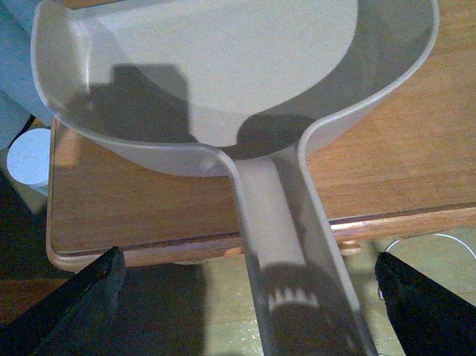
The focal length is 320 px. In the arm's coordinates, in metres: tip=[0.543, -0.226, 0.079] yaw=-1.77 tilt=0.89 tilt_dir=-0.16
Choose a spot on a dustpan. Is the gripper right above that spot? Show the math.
Dustpan: at (207, 64)
Going straight down, the gripper lands at: (248, 261)
Error right in the image ~ -0.022 m
Error up in the image ~ 0.145 m
Image right, in the arm's axes = (cos(yaw), sin(yaw)) = (cos(-1.77), sin(-1.77)) = (-0.198, -0.980)
Image up, in the arm's axes = (-sin(yaw), cos(yaw)) = (0.980, -0.198)
Move = error right * image right + error up * image up = -0.022 * (-0.198, -0.980) + 0.145 * (0.980, -0.198) = (0.146, -0.007) m
New position = tip + move = (0.543, -0.226) + (0.146, -0.007) = (0.689, -0.233) m
Distance to move = sqrt(0.146**2 + (-0.007)**2) = 0.146 m
Lined up (within 0.02 m)? 0.146 >= 0.02, so no
